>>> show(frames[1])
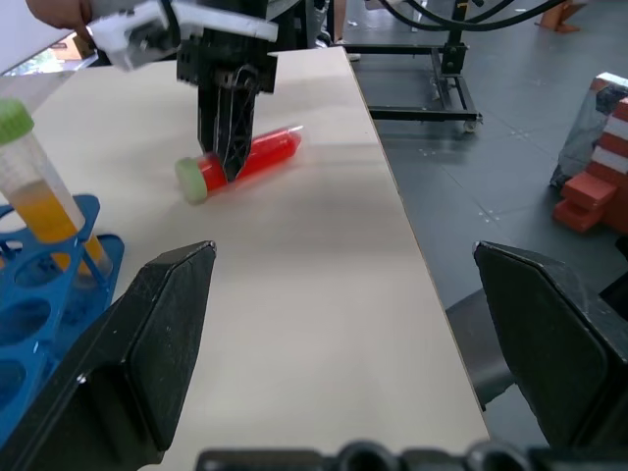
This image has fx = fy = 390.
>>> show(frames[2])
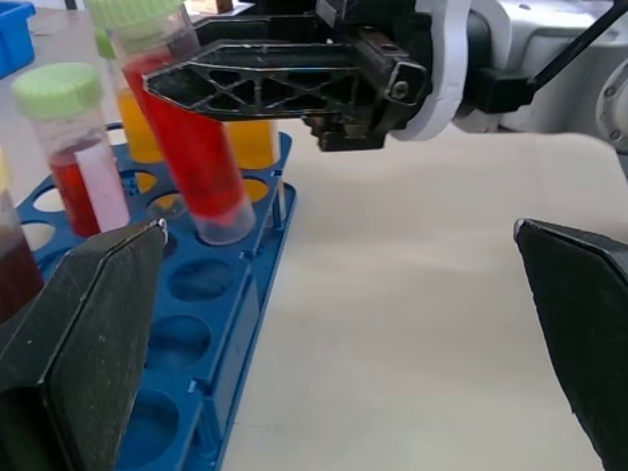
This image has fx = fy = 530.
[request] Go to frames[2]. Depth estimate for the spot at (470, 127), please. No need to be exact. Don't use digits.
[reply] twenty-three centimetres
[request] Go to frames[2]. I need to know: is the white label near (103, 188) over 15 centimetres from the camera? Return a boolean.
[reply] true
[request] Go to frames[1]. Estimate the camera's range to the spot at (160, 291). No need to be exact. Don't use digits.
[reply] seven centimetres
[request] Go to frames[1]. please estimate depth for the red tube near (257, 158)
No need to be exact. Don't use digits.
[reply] thirty-three centimetres
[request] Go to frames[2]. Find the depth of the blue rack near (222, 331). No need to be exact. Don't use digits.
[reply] twenty centimetres
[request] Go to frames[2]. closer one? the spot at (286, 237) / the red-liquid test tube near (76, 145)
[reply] the red-liquid test tube near (76, 145)
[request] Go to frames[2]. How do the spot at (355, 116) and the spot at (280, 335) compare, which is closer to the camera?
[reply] the spot at (355, 116)
